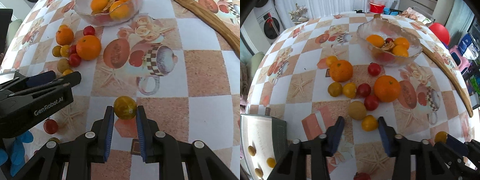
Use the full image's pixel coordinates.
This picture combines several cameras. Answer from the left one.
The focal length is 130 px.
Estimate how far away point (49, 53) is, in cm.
23.7
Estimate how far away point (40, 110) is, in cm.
8.6
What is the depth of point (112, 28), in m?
0.213
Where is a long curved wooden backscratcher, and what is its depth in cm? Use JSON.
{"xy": [201, 8], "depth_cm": 16.9}
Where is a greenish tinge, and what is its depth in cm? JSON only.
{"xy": [124, 107], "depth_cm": 11.6}
